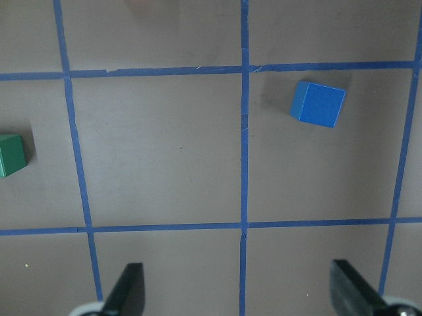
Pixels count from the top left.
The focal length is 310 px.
<question>Are my finger tips less than 600 mm off from the green block @ [11, 155]? Return a boolean.</question>
<answer>True</answer>
